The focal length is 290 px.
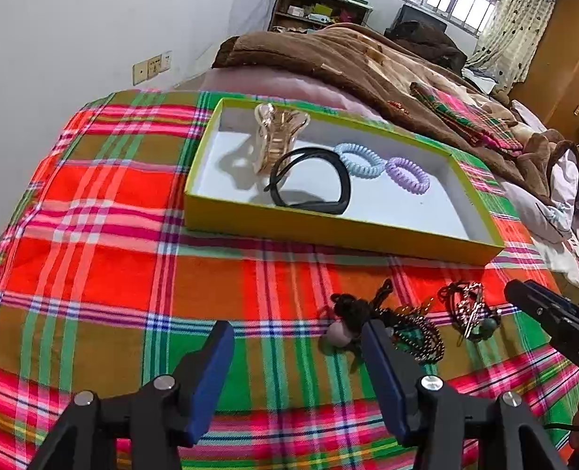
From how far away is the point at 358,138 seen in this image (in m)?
0.302

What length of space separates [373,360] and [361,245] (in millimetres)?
122

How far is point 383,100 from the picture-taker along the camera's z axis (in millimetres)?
495

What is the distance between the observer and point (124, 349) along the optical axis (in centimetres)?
12.9

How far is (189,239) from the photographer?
185mm

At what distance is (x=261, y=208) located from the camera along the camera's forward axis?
176 mm

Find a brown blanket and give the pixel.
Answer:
(348,56)

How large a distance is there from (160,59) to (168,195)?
46.22 inches

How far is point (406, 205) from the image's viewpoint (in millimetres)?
264

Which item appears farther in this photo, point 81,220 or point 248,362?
point 81,220

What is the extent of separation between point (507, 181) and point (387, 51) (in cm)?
73.3

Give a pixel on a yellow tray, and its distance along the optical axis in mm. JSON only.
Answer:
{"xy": [338, 242], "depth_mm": 206}

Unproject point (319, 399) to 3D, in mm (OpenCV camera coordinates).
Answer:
(16, 89, 139)

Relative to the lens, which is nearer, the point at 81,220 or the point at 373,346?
the point at 373,346

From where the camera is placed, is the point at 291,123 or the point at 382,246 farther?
the point at 291,123

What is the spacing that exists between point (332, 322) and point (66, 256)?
18.0 cm

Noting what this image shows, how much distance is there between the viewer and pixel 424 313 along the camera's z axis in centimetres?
18.4

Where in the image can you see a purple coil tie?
(407, 175)

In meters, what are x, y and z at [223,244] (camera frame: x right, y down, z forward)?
(-0.044, 0.006, 0.189)

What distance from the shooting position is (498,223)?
0.307 m

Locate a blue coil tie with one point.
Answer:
(359, 160)

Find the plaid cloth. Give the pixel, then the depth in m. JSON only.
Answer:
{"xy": [113, 258], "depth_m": 0.159}

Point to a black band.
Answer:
(312, 181)
